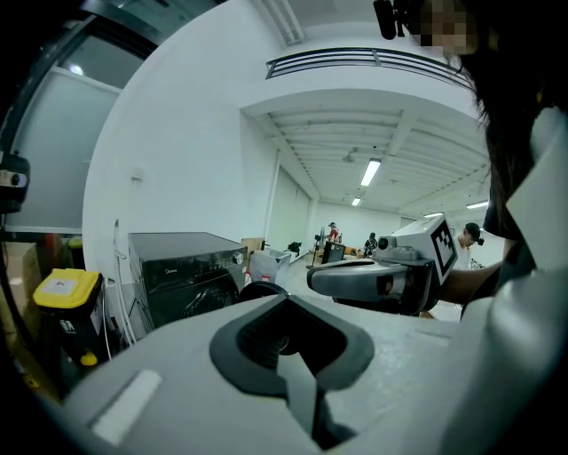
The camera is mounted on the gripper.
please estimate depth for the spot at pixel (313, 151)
249.6 cm.
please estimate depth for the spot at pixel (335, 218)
515.6 cm.
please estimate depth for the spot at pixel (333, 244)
297.3 cm.
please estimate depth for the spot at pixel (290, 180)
337.8 cm.
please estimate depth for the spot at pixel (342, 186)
409.5 cm.
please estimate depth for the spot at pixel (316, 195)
515.6 cm.
